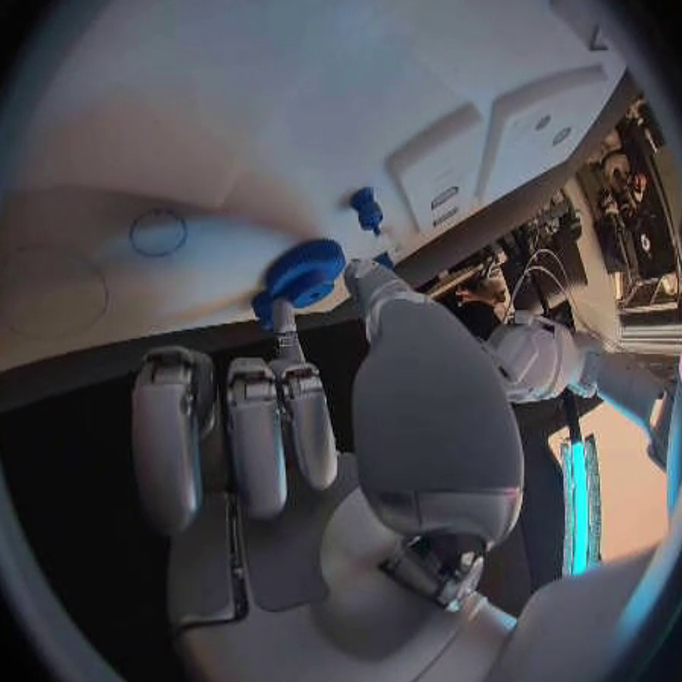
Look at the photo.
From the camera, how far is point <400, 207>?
13.0 cm.
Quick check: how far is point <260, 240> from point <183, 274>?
4.3 cm.
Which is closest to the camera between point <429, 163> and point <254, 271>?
Point <429, 163>.
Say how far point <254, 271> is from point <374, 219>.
7.7 cm.
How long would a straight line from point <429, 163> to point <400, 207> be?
4.5 cm.
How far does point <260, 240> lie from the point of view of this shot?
9.8 cm.
